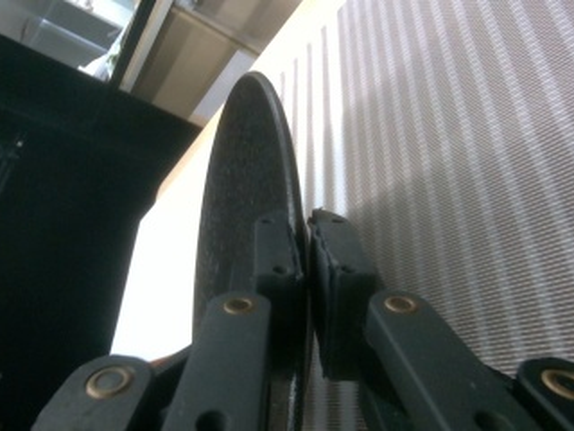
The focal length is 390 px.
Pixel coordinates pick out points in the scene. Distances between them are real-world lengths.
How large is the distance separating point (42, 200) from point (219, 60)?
0.96 metres

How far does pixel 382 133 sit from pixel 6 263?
4.794 ft

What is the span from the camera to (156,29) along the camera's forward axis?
1413 millimetres

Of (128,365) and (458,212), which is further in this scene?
(458,212)

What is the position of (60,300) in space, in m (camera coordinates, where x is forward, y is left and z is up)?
(1.328, 0.802, -0.301)

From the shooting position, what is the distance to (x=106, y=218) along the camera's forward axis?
1.48m

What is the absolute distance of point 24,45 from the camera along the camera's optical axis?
52.12 inches

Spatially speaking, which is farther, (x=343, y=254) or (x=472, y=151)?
(x=472, y=151)

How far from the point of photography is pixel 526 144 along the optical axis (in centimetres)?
17.4

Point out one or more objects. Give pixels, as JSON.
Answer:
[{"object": "plate", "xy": [239, 189]}]

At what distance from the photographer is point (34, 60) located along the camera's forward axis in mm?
1344

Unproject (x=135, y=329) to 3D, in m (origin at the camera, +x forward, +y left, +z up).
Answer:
(0.611, 0.243, -0.183)

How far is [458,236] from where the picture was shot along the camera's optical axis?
0.610 ft

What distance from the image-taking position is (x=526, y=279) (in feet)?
0.52

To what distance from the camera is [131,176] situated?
1562 millimetres

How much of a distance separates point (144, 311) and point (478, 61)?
1.824 feet

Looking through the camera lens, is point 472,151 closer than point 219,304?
No

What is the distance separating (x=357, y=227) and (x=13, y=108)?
1.52m
